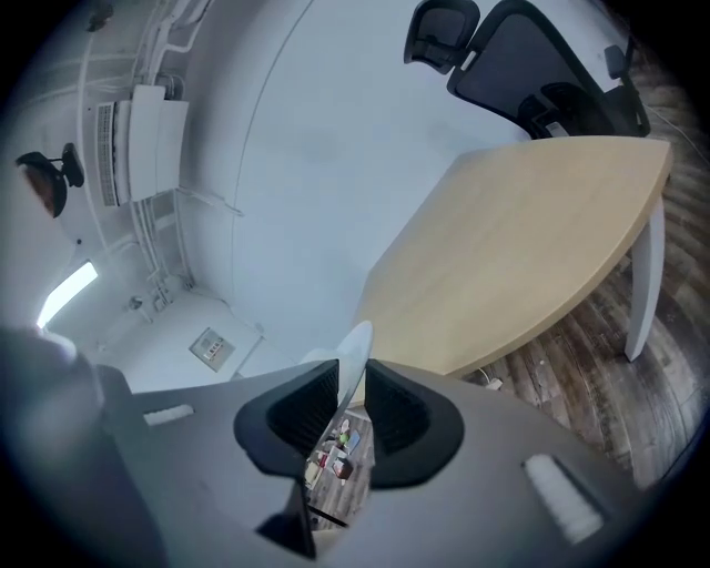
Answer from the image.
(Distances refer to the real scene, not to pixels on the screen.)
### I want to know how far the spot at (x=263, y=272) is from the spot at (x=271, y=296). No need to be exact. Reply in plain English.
The 3D distance between the spot at (x=263, y=272) and the spot at (x=271, y=296) comes to 0.4 meters.

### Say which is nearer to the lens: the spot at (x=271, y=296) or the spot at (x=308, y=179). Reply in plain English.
In this photo, of the spot at (x=271, y=296) and the spot at (x=308, y=179), the one closer to the camera is the spot at (x=308, y=179).

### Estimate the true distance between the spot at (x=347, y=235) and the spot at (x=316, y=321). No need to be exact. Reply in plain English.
Measured in 3D, the distance from the spot at (x=347, y=235) to the spot at (x=316, y=321) is 1.1 meters.

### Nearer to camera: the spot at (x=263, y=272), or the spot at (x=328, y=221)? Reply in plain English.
Looking at the spot at (x=263, y=272) and the spot at (x=328, y=221), what sits nearer the lens is the spot at (x=328, y=221).

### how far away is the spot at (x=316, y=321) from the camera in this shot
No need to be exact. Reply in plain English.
The range from the camera to the spot at (x=316, y=321) is 1.9 meters.

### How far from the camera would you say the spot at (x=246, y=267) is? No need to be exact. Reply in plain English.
The range from the camera to the spot at (x=246, y=267) is 1.7 meters.

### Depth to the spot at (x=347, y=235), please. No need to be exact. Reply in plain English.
From where the picture was taken, the spot at (x=347, y=235) is about 1.1 meters away.

